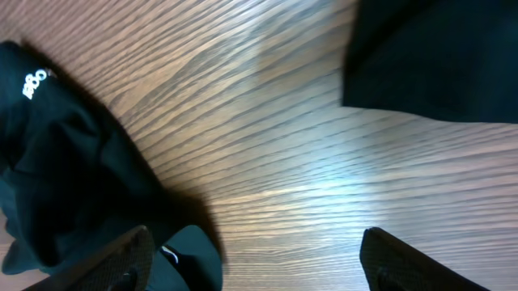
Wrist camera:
Prompt: Checking: how far is the cloth @ x=430, y=68 from my camera right now?
Response: 13.2 cm from the camera.

Prompt: Tell me how to nudge the arm so it's aiming right at the small white logo.
Response: Approximately 16.7 cm left and 3.4 cm up.

Prompt: Is the cloth @ x=430, y=68 right of the gripper or left of it?
Response: That's right.

Prompt: From where this photo was taken, how far away is the small white logo?
Response: The small white logo sits about 19.3 cm away.

